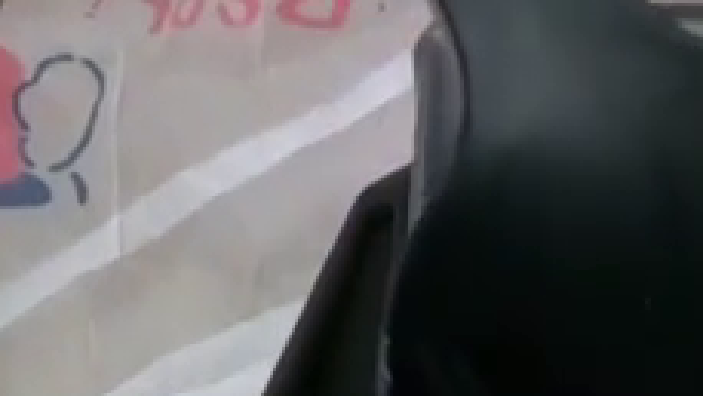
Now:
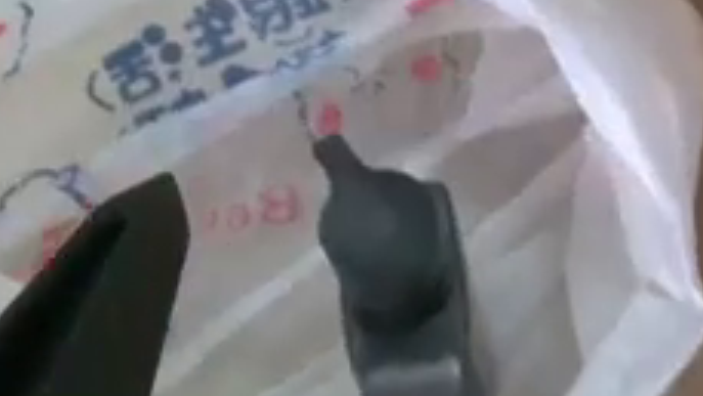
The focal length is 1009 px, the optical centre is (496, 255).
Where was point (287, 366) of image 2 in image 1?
[278, 287]
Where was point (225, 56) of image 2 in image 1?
out of view
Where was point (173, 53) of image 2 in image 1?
out of view
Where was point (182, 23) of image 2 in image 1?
out of view
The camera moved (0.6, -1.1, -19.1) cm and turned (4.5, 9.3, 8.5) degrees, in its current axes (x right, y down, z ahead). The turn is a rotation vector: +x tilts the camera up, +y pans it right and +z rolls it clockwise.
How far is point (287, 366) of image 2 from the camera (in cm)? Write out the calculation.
Same point in image 1: (278, 287)
Lens distortion: small
Without the rotation = (278, 287) rotated by (-4.5, -9.3, -8.5) degrees = (111, 417)
Shift in x = 111 - 287 = -176 px
Pixels from centre = 111 - 496 = -385 px
Depth = (focal length * move right - pixels from centre * move ahead) / shift = (1009 * 0.6 - (-385) * (-19.1)) / (-176) = (605.4 - 7353.5) / (-176) = -6748.1 / (-176) = 38.3 cm
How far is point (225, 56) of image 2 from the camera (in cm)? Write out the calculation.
Same point in image 1: out of view, so can't triangulate
Depth by eye ≈ 40.0 cm
